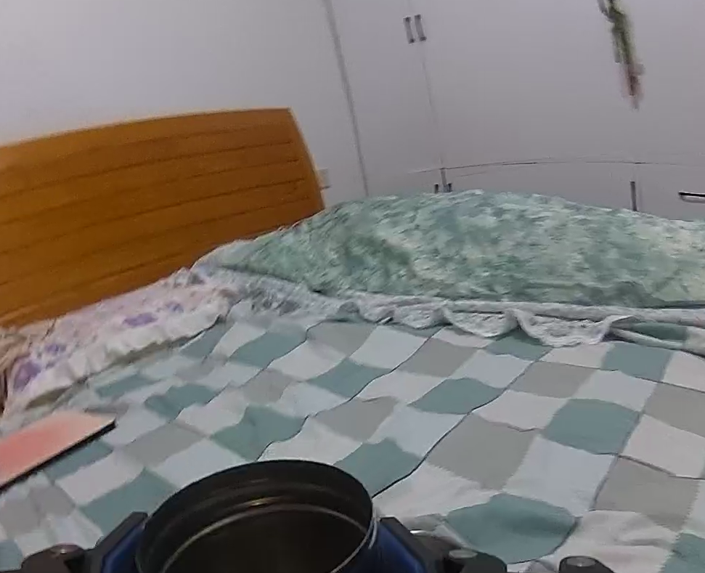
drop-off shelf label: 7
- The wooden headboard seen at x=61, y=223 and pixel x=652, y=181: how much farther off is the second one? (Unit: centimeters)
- about 40 centimeters
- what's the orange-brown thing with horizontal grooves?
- a wooden headboard
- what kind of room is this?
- It's a bedroom.
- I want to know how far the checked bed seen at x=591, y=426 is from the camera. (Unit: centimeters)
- about 57 centimeters
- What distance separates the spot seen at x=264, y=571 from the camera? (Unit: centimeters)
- about 13 centimeters
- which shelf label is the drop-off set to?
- The drop-off is set to shelf label 7.
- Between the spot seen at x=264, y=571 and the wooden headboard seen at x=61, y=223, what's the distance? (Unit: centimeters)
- about 147 centimeters
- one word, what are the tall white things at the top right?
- cabinets
